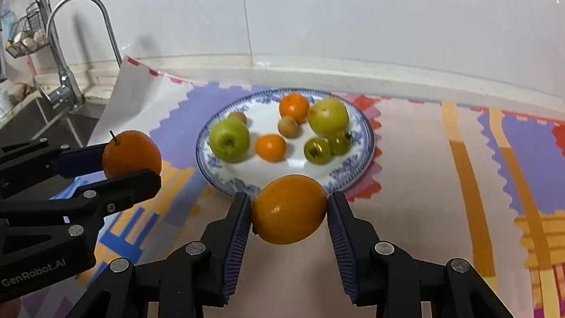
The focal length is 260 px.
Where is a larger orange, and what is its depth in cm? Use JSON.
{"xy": [291, 206], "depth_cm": 10.9}
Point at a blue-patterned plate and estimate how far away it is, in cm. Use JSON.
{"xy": [248, 176], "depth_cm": 27.8}
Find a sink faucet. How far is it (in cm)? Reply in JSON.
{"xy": [68, 91], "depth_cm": 47.9}
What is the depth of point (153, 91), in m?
0.446
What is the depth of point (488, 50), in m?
0.295
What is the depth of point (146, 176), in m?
0.127
